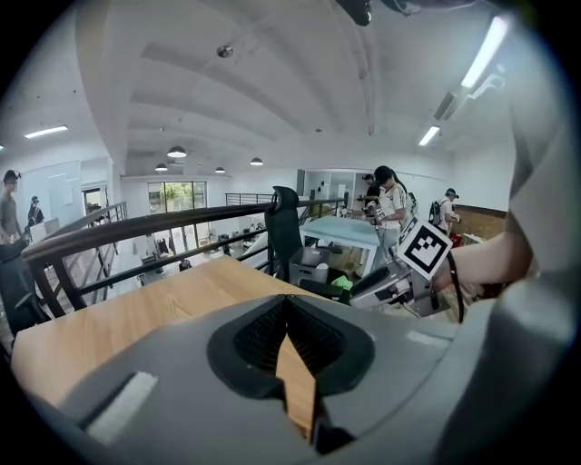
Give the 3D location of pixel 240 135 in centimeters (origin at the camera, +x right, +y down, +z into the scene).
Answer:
(-205.3, -404.5, 494.5)

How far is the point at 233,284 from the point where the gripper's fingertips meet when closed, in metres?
0.507

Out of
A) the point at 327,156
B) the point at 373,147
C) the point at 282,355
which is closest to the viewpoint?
the point at 282,355

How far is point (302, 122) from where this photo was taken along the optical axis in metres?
4.157

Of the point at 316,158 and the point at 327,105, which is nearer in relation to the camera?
the point at 327,105

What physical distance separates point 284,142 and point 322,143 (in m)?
1.793

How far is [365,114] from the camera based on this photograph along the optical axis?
3.007m

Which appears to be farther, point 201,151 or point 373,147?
point 201,151

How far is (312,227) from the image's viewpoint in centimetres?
148.3

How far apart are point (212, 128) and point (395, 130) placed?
254.44 inches

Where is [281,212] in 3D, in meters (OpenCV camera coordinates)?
(-0.047, -0.126, 0.955)

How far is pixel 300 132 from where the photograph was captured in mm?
4945

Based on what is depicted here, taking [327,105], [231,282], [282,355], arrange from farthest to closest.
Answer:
1. [327,105]
2. [231,282]
3. [282,355]

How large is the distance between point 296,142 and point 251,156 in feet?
8.577

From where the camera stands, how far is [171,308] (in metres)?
0.345

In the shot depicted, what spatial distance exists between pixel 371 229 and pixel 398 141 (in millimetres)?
4802

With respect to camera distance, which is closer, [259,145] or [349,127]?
[349,127]

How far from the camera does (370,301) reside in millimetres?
193

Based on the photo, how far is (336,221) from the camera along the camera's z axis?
1910mm

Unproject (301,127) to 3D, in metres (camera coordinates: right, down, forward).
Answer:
(0.519, -4.023, 4.565)

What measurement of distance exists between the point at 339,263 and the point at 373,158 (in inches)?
173.34

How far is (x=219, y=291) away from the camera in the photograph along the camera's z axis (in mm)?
476

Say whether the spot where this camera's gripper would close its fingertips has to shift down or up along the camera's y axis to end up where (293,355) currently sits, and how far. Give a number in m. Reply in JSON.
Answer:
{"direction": "down", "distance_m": 0.255}

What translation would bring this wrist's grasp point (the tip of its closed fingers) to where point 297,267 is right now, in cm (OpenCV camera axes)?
(4.7, 17.7, 72.8)

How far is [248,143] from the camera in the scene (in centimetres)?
575.1

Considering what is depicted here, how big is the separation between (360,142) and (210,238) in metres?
9.677

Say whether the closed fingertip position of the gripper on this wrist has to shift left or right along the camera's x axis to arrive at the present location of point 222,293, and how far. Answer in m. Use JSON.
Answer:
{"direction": "left", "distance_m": 0.258}
